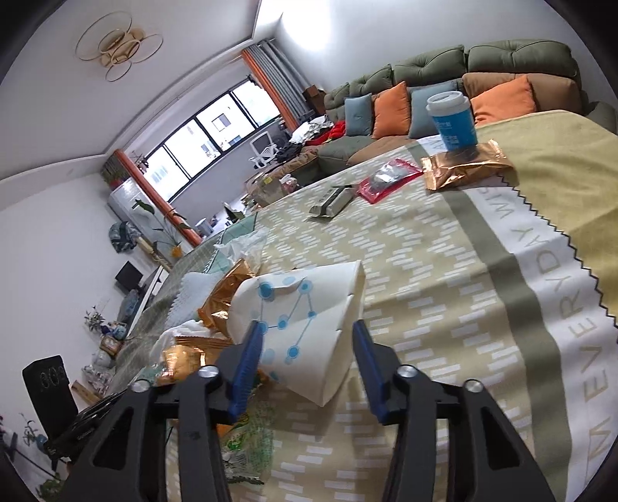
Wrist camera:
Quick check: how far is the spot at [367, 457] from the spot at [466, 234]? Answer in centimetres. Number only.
16.0
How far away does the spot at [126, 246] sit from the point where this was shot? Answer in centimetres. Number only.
246.1
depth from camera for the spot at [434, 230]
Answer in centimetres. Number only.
16.9
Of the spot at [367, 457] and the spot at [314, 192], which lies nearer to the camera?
spot at [367, 457]
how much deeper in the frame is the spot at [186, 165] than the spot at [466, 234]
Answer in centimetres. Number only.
388.2
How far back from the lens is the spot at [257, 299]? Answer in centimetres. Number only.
14.4
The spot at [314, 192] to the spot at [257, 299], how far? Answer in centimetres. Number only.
24.0
